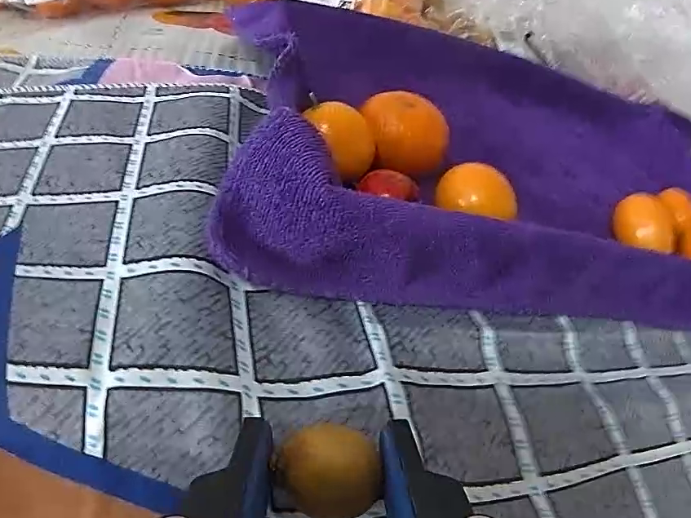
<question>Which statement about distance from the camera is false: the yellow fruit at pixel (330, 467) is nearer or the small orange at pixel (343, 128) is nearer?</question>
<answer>the small orange is nearer</answer>
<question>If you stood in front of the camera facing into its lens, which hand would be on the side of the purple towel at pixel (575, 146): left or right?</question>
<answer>left</answer>
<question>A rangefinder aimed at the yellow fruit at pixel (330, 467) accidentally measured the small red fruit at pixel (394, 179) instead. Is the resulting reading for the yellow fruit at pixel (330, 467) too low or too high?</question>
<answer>too high</answer>
